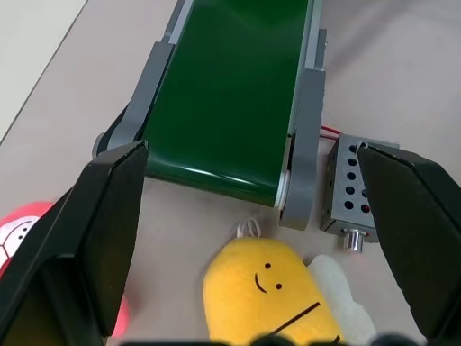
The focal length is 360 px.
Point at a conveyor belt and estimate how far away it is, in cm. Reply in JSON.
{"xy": [216, 130], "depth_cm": 19.8}
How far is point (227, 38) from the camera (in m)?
0.230
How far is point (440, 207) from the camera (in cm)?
6.8
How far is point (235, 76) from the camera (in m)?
0.216
